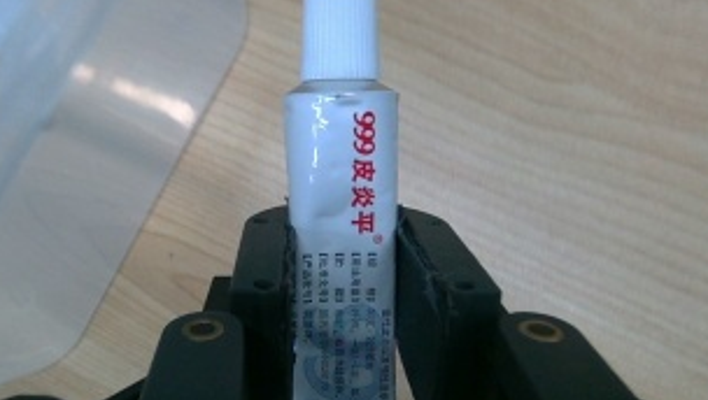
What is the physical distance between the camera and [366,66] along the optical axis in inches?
3.78

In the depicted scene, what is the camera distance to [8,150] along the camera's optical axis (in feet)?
0.30

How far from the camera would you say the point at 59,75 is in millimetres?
95

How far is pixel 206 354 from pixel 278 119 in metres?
0.14

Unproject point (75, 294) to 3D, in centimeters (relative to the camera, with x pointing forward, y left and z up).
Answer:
(17.6, 10.3, -3.5)

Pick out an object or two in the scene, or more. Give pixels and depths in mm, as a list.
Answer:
- white ointment tube (343, 205): 92 mm

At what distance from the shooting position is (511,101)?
0.646 feet

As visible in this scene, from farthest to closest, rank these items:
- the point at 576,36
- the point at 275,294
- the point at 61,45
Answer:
the point at 576,36, the point at 61,45, the point at 275,294

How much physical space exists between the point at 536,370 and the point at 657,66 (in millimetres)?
179

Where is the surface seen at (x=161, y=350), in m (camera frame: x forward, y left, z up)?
(0.063, 0.025, -0.020)

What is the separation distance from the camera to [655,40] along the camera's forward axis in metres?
0.20

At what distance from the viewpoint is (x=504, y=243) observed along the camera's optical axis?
0.19 meters

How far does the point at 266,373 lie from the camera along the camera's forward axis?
0.249 feet

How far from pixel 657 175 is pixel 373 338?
5.87 inches

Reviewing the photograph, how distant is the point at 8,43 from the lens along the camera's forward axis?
0.09 meters

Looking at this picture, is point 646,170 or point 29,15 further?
point 646,170

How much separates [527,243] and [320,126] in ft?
0.40
